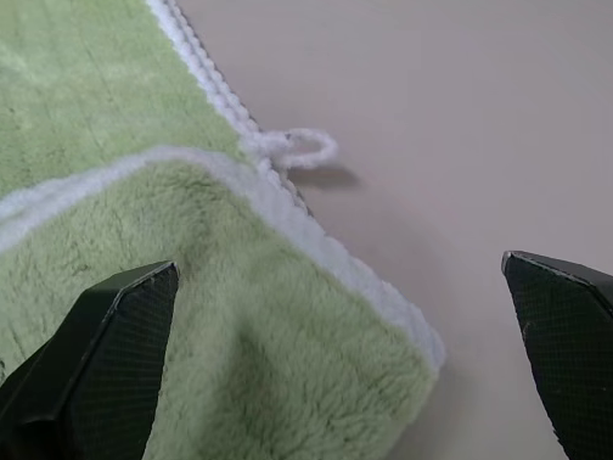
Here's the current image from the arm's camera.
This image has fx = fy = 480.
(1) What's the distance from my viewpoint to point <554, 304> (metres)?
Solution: Roughly 0.084m from the viewpoint.
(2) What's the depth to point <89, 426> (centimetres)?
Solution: I'd say 6.1cm.
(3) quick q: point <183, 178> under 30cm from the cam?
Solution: yes
